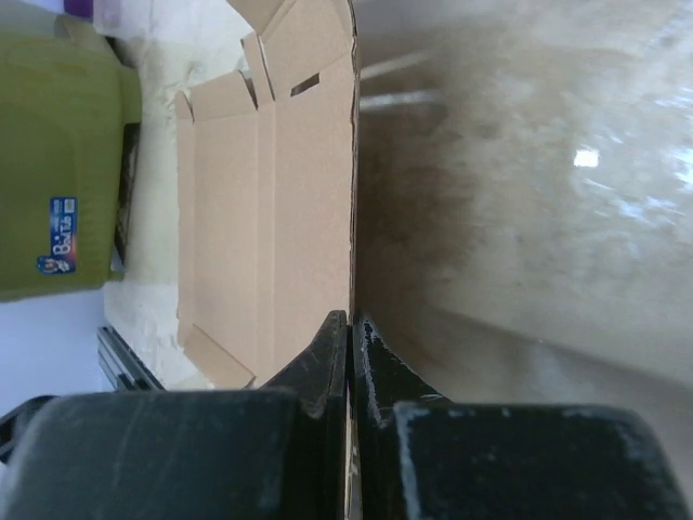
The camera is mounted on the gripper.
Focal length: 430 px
<question>how far away is the surface at (94, 189) from the camera in this shot
I need it in centimeters.</question>
<answer>52.5 centimeters.</answer>
<question>Along the viewing direction, how far away is the surface at (156, 256), in centimeters?</question>
<answer>50.3 centimeters.</answer>
<question>The surface at (171, 215) or the surface at (0, 358): which one is nearer the camera?</question>
<answer>The surface at (171, 215).</answer>
